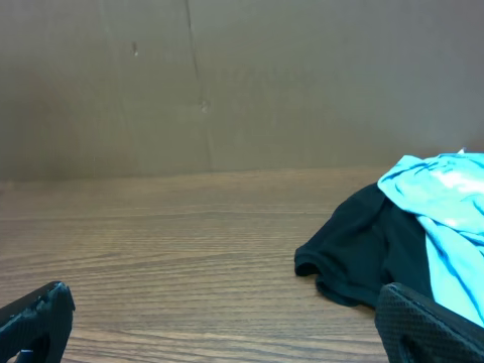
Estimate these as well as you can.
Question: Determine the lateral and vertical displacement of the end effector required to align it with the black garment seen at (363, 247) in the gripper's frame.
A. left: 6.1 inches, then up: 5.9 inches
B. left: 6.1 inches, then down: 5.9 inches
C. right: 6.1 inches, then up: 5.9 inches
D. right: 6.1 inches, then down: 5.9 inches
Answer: D

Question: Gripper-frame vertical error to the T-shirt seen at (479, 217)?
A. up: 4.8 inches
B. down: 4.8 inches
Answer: B

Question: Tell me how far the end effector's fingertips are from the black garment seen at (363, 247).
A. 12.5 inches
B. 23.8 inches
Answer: A

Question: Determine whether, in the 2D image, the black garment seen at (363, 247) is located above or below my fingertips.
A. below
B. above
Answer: B

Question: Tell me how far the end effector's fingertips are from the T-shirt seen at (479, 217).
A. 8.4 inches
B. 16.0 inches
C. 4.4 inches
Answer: B

